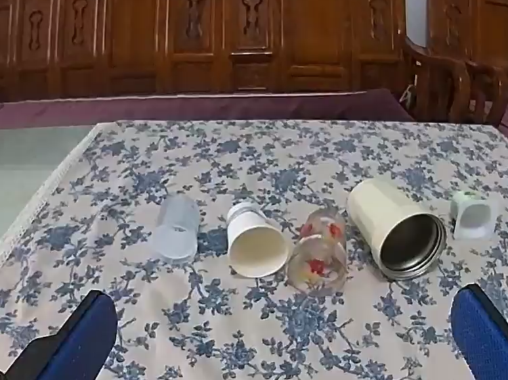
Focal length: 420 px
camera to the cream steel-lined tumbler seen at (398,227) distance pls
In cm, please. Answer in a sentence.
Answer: The cream steel-lined tumbler seen at (398,227) appears at a camera distance of 48.1 cm.
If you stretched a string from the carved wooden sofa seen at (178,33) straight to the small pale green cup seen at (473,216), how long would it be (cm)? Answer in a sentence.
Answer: Measured in 3D, the distance from the carved wooden sofa seen at (178,33) to the small pale green cup seen at (473,216) is 130.5 cm.
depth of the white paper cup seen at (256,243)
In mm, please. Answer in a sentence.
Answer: The range from the camera to the white paper cup seen at (256,243) is 468 mm.
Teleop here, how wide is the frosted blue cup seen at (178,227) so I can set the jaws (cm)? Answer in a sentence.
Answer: To fit around the frosted blue cup seen at (178,227), the fingers should spread 5.0 cm.
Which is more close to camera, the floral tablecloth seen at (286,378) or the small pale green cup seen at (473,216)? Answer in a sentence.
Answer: The floral tablecloth seen at (286,378) and the small pale green cup seen at (473,216) differ in depth, and the closer of them is the floral tablecloth.
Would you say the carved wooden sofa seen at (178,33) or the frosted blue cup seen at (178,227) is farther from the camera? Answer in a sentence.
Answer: Checking the carved wooden sofa seen at (178,33) against the frosted blue cup seen at (178,227), the farther from the camera turns out to be the carved wooden sofa.
